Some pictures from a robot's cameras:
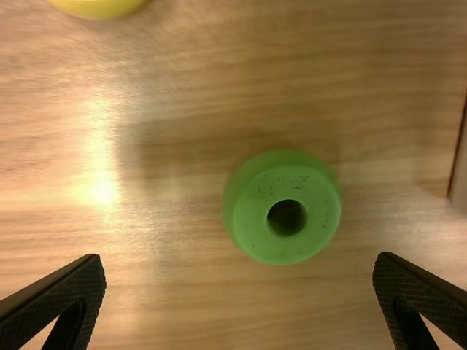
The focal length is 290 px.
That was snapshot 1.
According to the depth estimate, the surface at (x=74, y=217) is 13cm from the camera.
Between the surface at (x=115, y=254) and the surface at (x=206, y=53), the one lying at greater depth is the surface at (x=115, y=254).
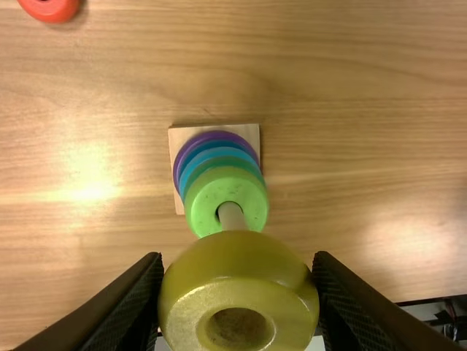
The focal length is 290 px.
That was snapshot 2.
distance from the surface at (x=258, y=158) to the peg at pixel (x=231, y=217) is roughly 12cm
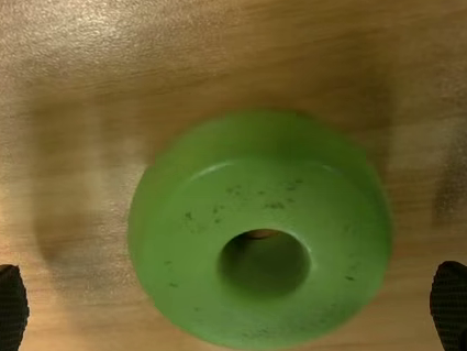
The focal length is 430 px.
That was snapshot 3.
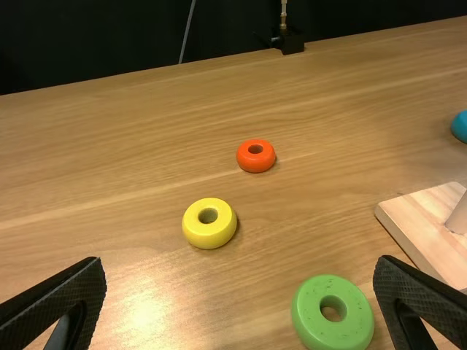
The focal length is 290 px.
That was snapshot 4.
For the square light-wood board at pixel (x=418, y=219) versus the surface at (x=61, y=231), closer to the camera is the square light-wood board at pixel (x=418, y=219).
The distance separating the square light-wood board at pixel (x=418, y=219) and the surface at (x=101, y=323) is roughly 26cm.
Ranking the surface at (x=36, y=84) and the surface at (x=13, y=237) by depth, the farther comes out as the surface at (x=36, y=84).
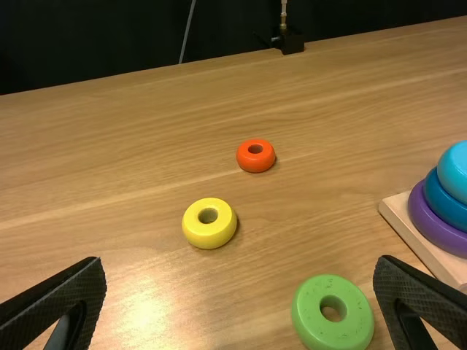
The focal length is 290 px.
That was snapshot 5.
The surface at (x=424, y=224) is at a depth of 21cm.
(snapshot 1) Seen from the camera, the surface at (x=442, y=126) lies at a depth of 14cm.
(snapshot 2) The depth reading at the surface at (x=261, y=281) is 7cm.
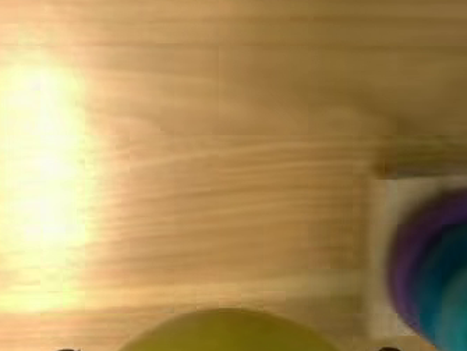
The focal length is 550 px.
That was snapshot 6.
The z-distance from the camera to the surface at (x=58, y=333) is 28cm.
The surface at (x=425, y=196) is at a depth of 24cm.
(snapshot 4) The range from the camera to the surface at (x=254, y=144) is 32cm.
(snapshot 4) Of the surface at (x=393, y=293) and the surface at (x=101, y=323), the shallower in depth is the surface at (x=393, y=293).
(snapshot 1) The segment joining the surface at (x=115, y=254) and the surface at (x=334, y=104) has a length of 13cm.
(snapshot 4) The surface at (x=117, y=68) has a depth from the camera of 65cm.
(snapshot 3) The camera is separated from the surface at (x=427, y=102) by 9cm.
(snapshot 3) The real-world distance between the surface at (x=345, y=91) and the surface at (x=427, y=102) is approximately 2cm.
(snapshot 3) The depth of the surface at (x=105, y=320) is 12cm.
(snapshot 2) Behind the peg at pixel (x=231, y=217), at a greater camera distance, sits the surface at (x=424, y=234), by 20cm.
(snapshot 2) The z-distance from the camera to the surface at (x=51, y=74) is 24cm.
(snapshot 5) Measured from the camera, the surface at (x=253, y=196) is 29cm away.
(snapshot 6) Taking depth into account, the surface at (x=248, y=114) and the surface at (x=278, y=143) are 2cm apart.
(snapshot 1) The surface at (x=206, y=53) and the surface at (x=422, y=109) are 10cm apart.
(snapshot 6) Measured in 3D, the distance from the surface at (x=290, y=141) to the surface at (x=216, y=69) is 5cm.
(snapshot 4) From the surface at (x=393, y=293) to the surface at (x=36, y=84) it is 77cm.
